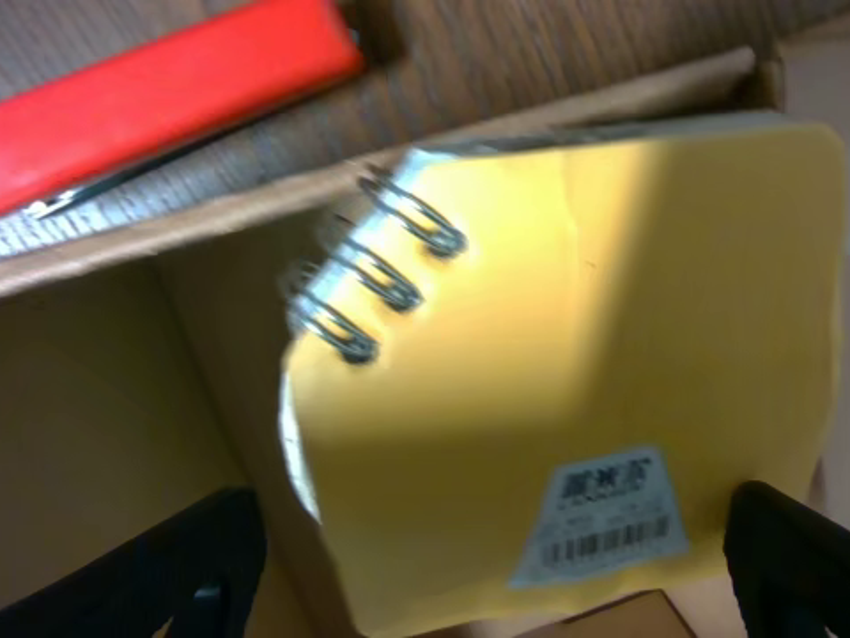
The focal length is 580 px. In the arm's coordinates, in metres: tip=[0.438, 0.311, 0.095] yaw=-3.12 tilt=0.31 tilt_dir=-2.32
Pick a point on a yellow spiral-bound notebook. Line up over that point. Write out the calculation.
Yellow spiral-bound notebook: at (562, 360)
Spot straight below the gripper: (491, 527)
Offset right in the picture ≈ 0.007 m
Offset up in the picture ≈ 0.032 m
Picture right, in the arm's axes = (cos(yaw), sin(yaw)) = (cos(-3.12), sin(-3.12)) = (-1.000, -0.022)
Picture up, in the arm's axes = (-sin(yaw), cos(yaw)) = (0.022, -1.000)
Move = offset right * picture right + offset up * picture up = 0.007 * (-1.000, -0.022) + 0.032 * (0.022, -1.000) = (-0.006, -0.032) m
New position = tip + move = (0.438, 0.311) + (-0.006, -0.032) = (0.432, 0.279) m
Length of the move = sqrt((-0.006)^2 + (-0.032)^2) = 0.033 m
Lined up already (within 0.02 m)? 0.033 >= 0.02, so no
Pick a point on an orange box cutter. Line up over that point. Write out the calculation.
Orange box cutter: at (188, 85)
Spot straight below the gripper: (491, 527)
Offset right in the picture ≈ -0.056 m
Offset up in the picture ≈ 0.077 m
Picture right, in the arm's axes = (cos(yaw), sin(yaw)) = (cos(-3.12), sin(-3.12)) = (-1.000, -0.022)
Picture up, in the arm's axes = (-sin(yaw), cos(yaw)) = (0.022, -1.000)
Move = offset right * picture right + offset up * picture up = -0.056 * (-1.000, -0.022) + 0.077 * (0.022, -1.000) = (0.058, -0.076) m
New position = tip + move = (0.438, 0.311) + (0.058, -0.076) = (0.496, 0.235) m
Length of the move = sqrt(0.058^2 + (-0.076)^2) = 0.096 m
Lined up already (within 0.02 m)? 0.096 >= 0.02, so no
